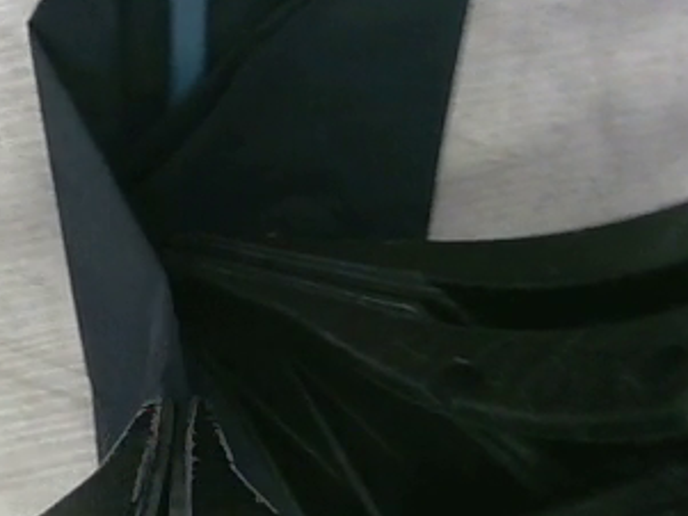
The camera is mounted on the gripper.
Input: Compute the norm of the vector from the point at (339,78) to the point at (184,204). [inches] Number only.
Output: 1.7
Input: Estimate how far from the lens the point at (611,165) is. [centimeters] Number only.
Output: 23.4
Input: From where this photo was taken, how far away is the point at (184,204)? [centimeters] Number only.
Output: 19.5
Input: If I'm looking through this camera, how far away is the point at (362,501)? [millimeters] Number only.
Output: 172
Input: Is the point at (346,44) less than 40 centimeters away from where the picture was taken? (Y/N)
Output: Y
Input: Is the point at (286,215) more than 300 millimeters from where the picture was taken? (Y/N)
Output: N
